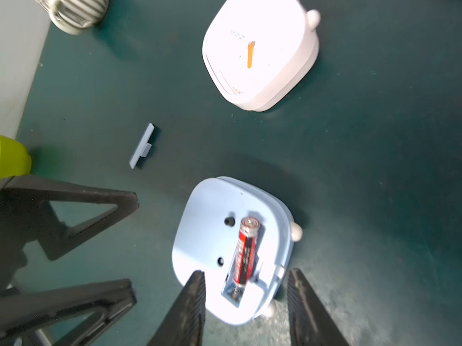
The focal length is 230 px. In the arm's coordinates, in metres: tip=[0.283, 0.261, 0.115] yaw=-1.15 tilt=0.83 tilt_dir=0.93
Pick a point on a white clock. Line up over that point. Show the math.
White clock: pixel (258, 43)
Spot straight below the gripper: (301, 251)
Offset right in the picture ~ -0.018 m
Offset up in the picture ~ 0.159 m
Picture right, in the arm's axes = (cos(yaw), sin(yaw)) = (cos(-1.15), sin(-1.15)) = (0.408, -0.913)
Picture up, in the arm's axes = (-sin(yaw), cos(yaw)) = (0.913, 0.408)
Move = offset right * picture right + offset up * picture up = -0.018 * (0.408, -0.913) + 0.159 * (0.913, 0.408) = (0.138, 0.081) m
New position = tip + move = (0.283, 0.261) + (0.138, 0.081) = (0.421, 0.342) m
Distance to move = sqrt(0.138**2 + 0.081**2) = 0.160 m
Lined up before the move (within 0.02 m)? 0.160 >= 0.02, so no
